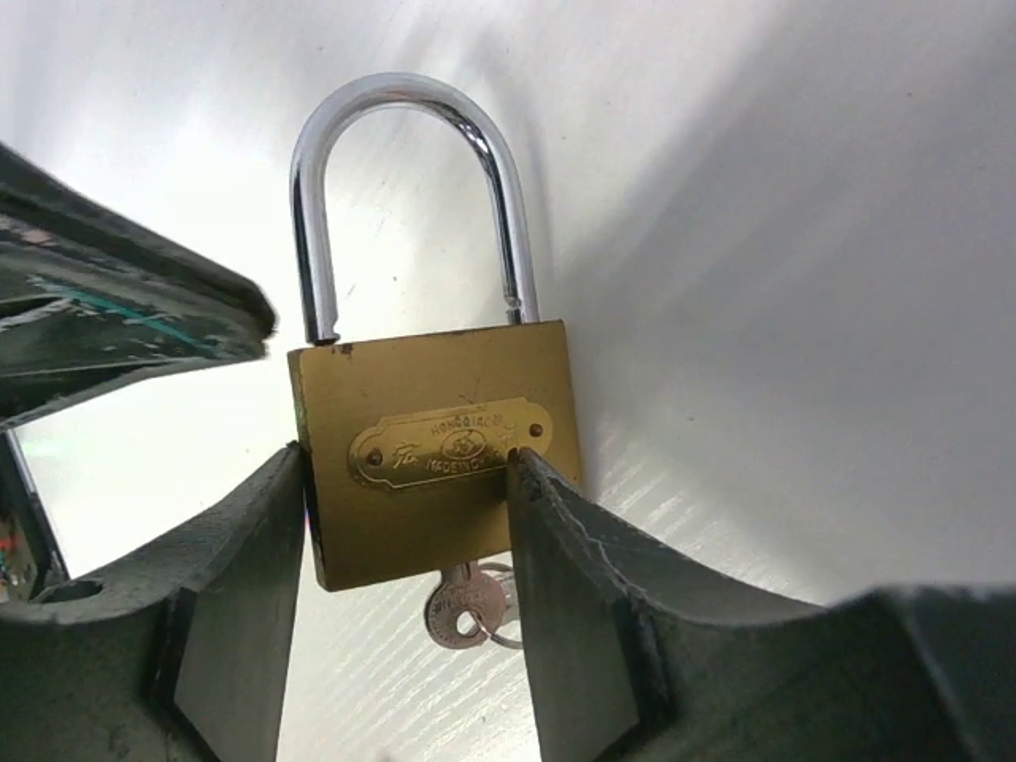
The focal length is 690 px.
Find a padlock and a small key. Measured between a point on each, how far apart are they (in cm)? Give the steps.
Padlock: pixel (419, 405), depth ≈ 15.2 cm
Small key: pixel (470, 594), depth ≈ 16.9 cm
Difference in the image plane ≈ 4.9 cm
Depth difference = 16.9 - 15.2 = 1.7 cm
Straight-line distance = √(difference in the image plane² + depth difference²) = √(4.9² + 1.7²) = 5.2 cm
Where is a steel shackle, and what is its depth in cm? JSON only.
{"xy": [381, 91], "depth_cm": 16.3}
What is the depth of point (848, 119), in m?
0.124
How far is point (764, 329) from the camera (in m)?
0.138
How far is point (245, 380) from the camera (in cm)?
27.4
